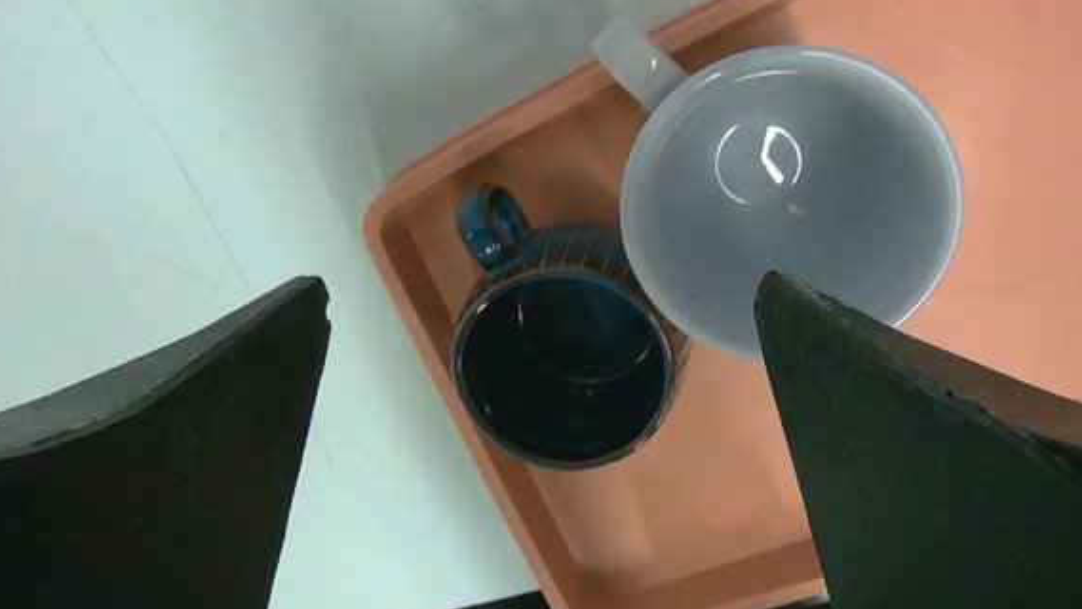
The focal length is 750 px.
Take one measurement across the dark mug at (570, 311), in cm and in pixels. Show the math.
Physical size ~ 8.8 cm
Edge pixels: (565, 469), (573, 223)
Size in pixels = sqrt((573 - 565)**2 + (469 - 223)**2) = 246 px
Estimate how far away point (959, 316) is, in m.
0.29
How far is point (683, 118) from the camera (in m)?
0.19
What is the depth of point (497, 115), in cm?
31.6
